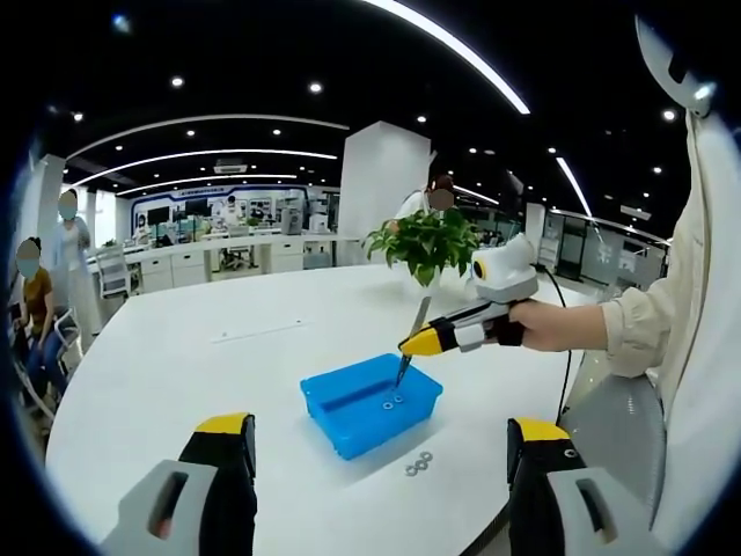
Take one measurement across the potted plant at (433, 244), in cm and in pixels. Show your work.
True size ~ 32.6 cm
Endpoints: (387, 260), (474, 231)
Apparent size = sqrt((474 - 387)**2 + (260 - 231)**2) = 92 px
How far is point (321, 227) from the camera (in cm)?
348.1
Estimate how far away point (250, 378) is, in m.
0.370
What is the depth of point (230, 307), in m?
0.649
